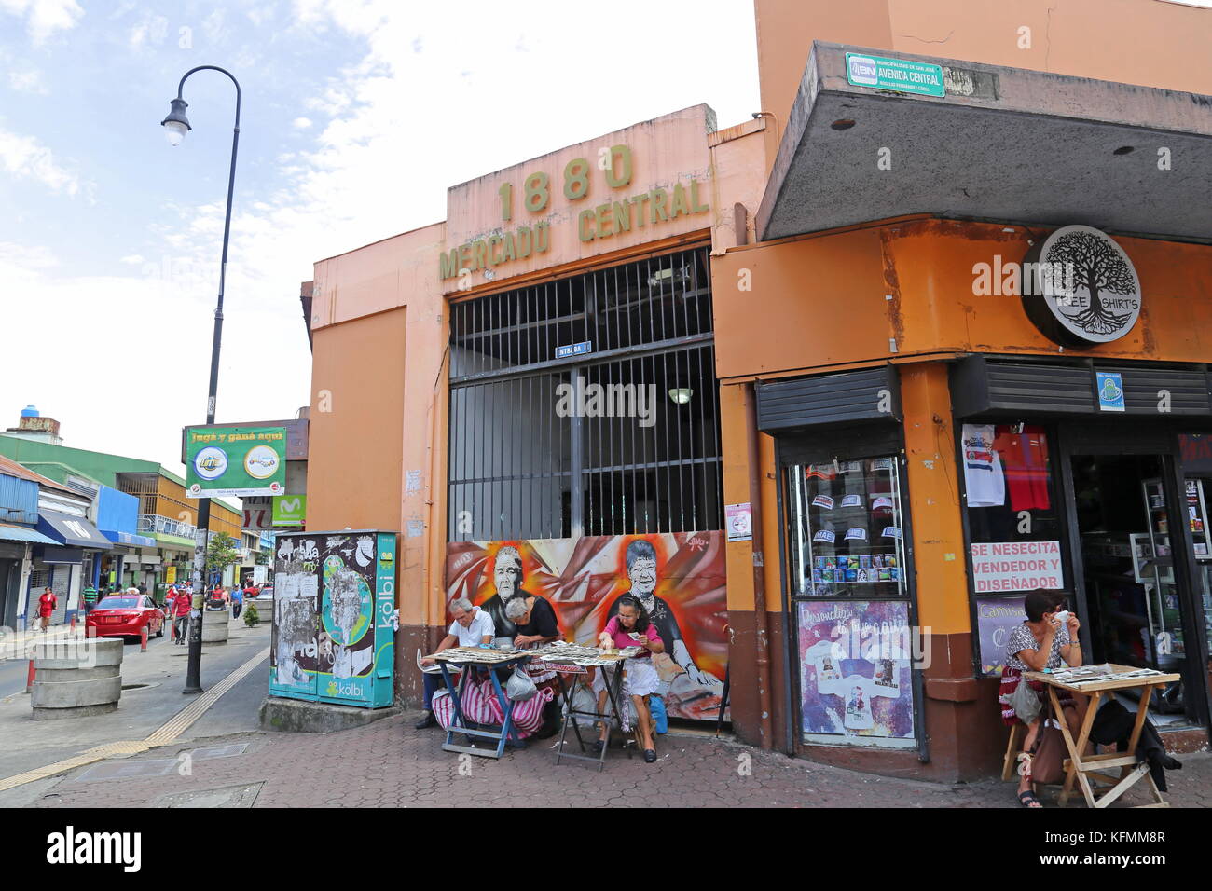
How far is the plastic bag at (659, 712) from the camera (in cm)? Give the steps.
Edge pixels: (657, 694), (661, 734)
Physical size ≈ 38.3 cm
Size in pixels = √((661 - 657)² + (734 - 694)²) = 40 px
Focal length ≈ 740 px
Distance = focal length · physical size / size in pixels = 740 · 38.3 / 40 = 708.5 cm
